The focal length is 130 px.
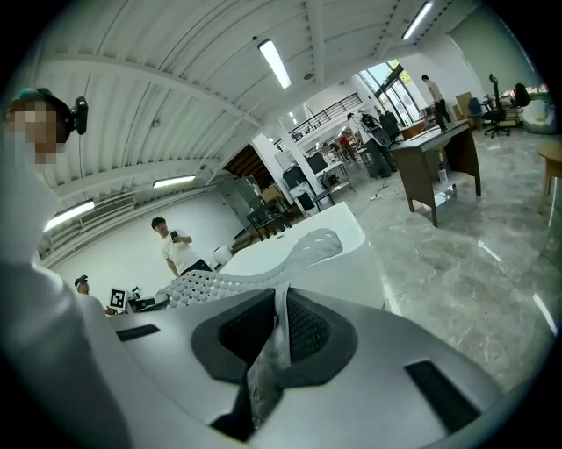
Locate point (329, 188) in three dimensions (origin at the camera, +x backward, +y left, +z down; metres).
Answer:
(-2.403, -0.971, -0.630)

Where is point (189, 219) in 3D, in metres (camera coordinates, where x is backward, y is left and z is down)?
(-3.754, 2.855, -0.040)

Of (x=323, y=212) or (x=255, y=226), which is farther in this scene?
(x=255, y=226)

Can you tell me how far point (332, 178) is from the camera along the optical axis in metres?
3.400

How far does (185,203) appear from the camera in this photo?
12.516 ft

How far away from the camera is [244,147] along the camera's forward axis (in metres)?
3.880

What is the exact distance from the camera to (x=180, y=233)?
1.679 metres

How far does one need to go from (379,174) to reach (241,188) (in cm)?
400.3

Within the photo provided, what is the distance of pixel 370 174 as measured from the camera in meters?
2.965

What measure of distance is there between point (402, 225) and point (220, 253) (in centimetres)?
417.1

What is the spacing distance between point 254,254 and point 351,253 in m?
1.015

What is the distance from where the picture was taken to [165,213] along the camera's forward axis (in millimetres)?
3182

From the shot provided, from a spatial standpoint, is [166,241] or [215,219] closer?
[166,241]

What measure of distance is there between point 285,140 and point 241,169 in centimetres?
217.6

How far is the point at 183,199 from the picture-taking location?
3.807m

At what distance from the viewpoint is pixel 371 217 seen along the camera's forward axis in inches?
63.38

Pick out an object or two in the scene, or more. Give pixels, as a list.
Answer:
- mat [274, 350]

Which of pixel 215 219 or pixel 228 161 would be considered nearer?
pixel 228 161
